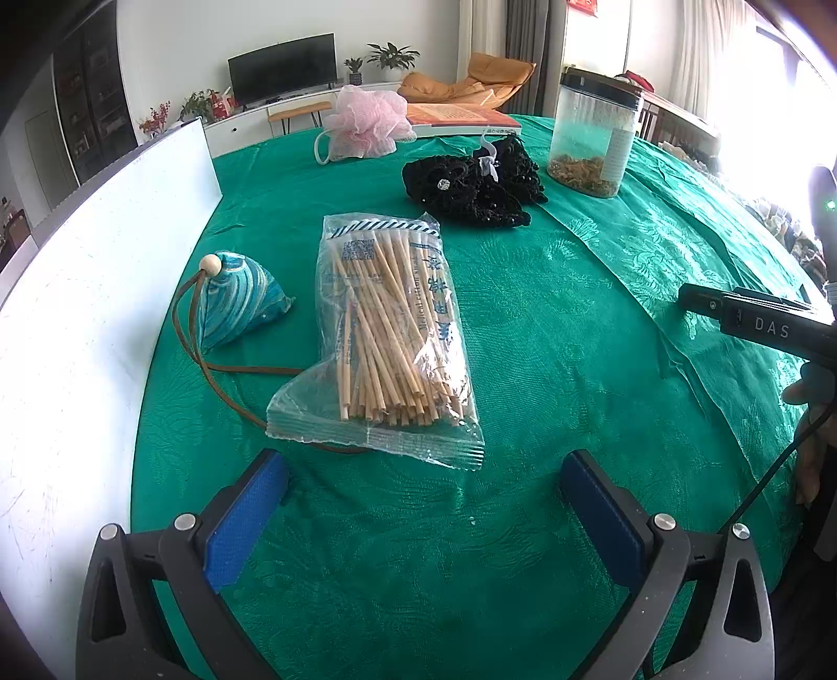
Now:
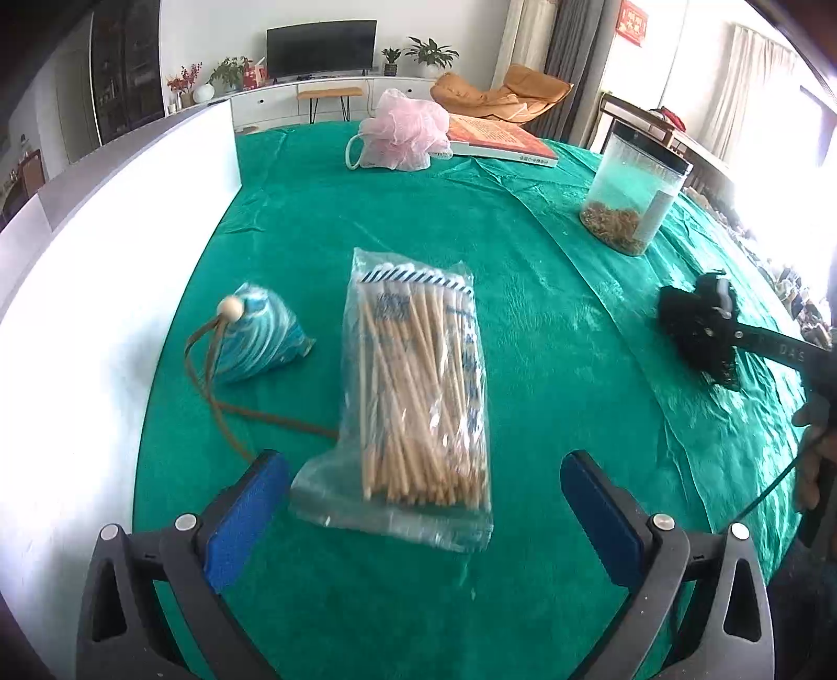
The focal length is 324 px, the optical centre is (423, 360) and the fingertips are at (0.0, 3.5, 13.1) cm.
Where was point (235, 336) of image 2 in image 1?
[217, 292]
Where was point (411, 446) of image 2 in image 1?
[386, 365]
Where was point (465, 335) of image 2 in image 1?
[430, 263]
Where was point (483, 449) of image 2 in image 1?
[461, 361]
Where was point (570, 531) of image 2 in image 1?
[573, 442]
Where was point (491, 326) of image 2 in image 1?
[463, 264]
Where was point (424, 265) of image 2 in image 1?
[389, 218]
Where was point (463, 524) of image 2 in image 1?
[450, 441]
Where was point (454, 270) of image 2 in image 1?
[420, 219]
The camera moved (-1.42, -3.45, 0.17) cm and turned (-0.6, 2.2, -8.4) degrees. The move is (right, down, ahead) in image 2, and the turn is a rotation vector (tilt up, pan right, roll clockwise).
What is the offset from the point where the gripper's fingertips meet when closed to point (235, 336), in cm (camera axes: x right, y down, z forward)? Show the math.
Same point in image 1: (217, 292)
Lens distortion: too large to triangulate
Depth ≈ 11.4 cm
Right of the camera ≈ -7.6 cm
Down from the camera ≈ -1.0 cm
From the fingertips = (right, down, depth) - fingertips = (-7.6, -1.0, 11.4) - (0.0, 3.5, 13.1) = (-7.6, -4.5, -1.7) cm
Between the fingers? no
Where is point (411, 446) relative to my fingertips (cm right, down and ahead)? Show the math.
Same point in image 1: (386, 365)
Lens distortion: small
Without the rotation = (386, 365) rotated by (0.6, -2.2, 8.4) degrees = (373, 355)
Disparity in y = 355 - 446 = -91 px
Pixels from centre = 355 - 360 = -5 px
Depth = (focal length · move down - pixels from centre · move ahead) / disparity = (324 · (-3.45) - (-5) · 0.17) / (-91) = (-1117.8 - (-0.85)) / (-91) = -1116.95 / (-91) = 12.3 cm
Right of the camera = (x - centre x) · depth / focal length = (411 - 423) · 12.3 / 324 = -0.5 cm
Down from the camera = (y - centre y) · depth / focal length = (446 - 360) · 12.3 / 324 = 3.3 cm
From the fingertips = (right, down, depth) - fingertips = (-0.5, 3.3, 12.3) - (0.0, 3.5, 13.1) = (-0.5, -0.2, -0.8) cm
Between the fingers? yes
